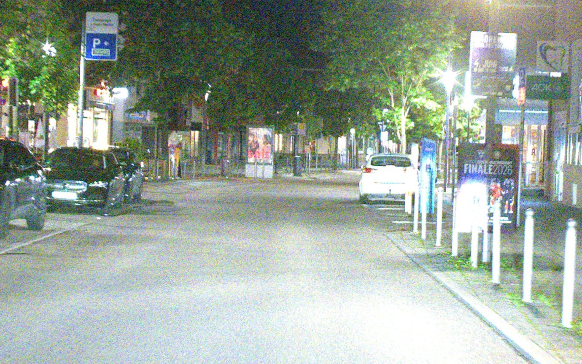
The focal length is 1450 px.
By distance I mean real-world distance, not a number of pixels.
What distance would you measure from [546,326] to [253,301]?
3.13 meters

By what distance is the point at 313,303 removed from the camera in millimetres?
14238

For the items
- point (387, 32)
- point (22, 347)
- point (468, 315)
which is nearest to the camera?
point (22, 347)

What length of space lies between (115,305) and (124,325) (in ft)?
4.93

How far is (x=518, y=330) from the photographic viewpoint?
12253 mm

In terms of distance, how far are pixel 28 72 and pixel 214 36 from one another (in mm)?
24308

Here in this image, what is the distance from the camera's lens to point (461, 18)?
60.2 m

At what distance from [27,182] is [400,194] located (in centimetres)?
1985

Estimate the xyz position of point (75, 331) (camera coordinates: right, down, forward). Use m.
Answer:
(-1.74, 1.20, 11.71)

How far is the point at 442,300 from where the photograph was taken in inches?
599

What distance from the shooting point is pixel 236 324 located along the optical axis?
12467 mm

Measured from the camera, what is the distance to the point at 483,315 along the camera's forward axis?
13.6 meters

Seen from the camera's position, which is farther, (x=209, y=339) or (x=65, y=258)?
(x=65, y=258)

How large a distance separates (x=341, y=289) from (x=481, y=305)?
202 centimetres

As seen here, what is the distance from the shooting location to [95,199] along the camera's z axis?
31913mm

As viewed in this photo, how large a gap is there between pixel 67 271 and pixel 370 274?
148 inches

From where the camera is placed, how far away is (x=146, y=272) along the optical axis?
17.6m

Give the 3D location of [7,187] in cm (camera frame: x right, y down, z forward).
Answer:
(-422, 7, 2153)

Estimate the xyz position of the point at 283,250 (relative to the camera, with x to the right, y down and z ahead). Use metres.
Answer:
(-0.12, 1.04, 22.04)

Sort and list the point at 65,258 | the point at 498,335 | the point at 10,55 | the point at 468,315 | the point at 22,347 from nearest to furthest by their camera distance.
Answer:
the point at 22,347
the point at 498,335
the point at 468,315
the point at 65,258
the point at 10,55

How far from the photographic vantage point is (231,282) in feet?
53.7

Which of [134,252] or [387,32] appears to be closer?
[134,252]

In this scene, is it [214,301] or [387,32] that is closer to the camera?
[214,301]
